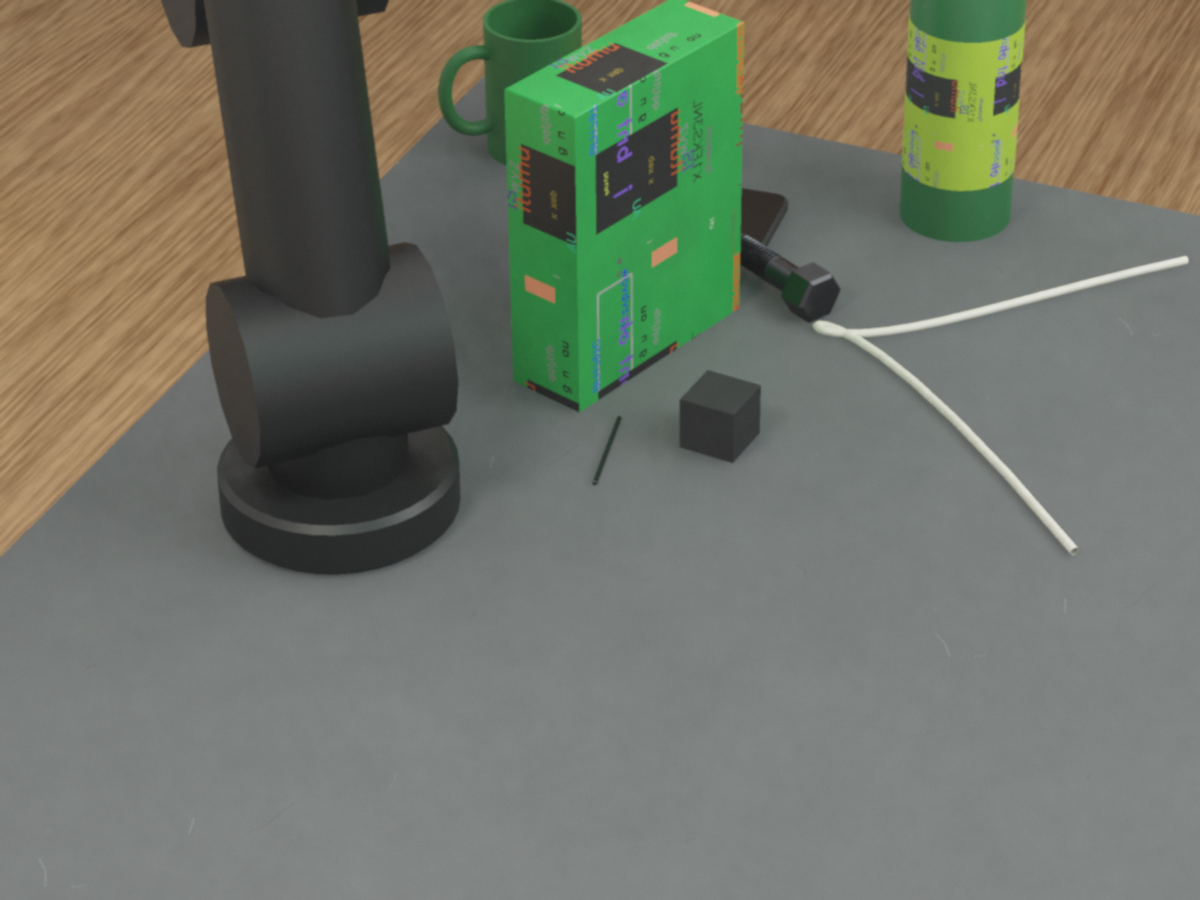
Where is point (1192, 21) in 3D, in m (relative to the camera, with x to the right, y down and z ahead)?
(0.793, -0.574, 4.225)

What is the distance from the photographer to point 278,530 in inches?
71.43

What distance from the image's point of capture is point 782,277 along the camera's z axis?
2.055m

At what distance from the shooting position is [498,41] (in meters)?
2.169

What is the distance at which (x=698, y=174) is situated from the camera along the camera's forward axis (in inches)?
77.45

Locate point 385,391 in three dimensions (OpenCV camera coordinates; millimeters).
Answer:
(-121, -33, 1784)

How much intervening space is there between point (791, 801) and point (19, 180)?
8.013 ft

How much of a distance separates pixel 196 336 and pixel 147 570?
1.792m

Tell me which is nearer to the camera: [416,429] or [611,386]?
[416,429]

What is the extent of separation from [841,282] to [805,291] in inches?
2.52

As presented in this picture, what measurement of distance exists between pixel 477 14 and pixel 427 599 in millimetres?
2546

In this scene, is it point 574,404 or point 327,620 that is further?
point 574,404

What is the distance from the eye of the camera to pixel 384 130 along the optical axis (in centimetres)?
399.9

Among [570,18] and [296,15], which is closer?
[296,15]

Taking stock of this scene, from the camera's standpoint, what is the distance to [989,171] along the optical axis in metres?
2.103

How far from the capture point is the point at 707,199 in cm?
198.5

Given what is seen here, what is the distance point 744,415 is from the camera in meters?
1.912

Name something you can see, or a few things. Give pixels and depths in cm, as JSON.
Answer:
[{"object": "block", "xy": [720, 416], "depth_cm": 190.2}]
